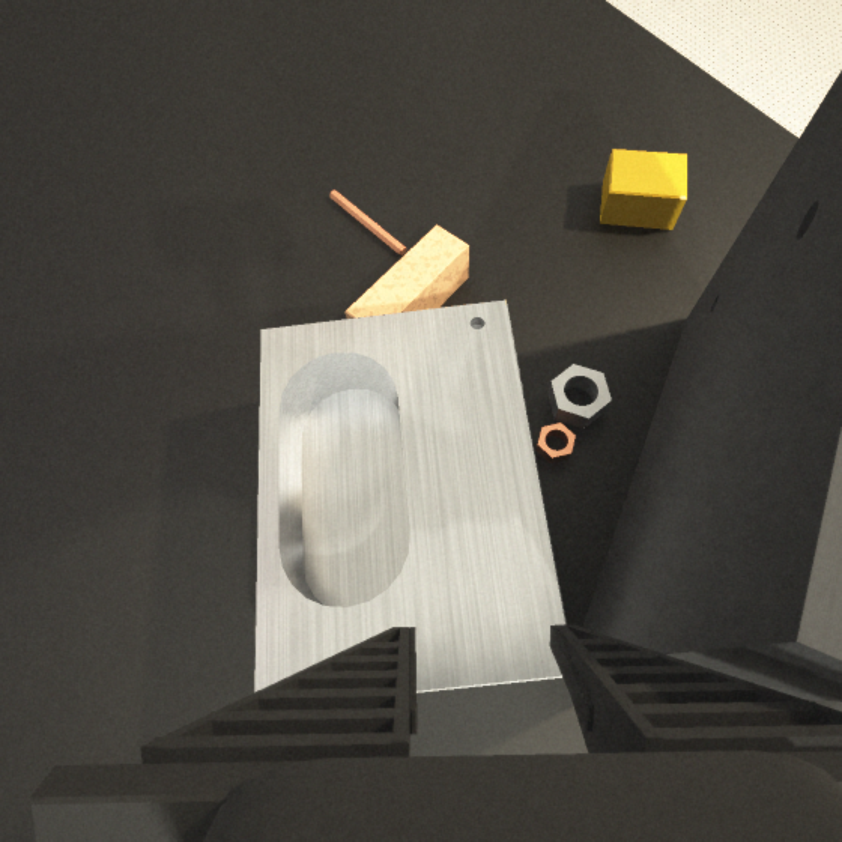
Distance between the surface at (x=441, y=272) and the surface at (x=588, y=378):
9.1 cm
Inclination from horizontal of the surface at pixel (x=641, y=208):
90°
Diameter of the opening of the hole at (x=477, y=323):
0.6 cm
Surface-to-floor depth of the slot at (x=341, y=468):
3.4 cm
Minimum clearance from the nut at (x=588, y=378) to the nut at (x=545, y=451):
0.4 cm
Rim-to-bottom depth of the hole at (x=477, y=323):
0.6 cm
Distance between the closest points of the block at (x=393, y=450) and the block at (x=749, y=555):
0.9 cm
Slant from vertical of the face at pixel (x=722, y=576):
0°
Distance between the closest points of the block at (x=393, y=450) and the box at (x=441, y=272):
1.2 cm
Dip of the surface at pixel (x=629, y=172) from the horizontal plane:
0°
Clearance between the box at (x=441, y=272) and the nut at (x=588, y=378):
7.7 cm
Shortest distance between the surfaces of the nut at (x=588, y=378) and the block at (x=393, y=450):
2.2 cm
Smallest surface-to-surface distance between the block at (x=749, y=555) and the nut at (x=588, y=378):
2.2 cm
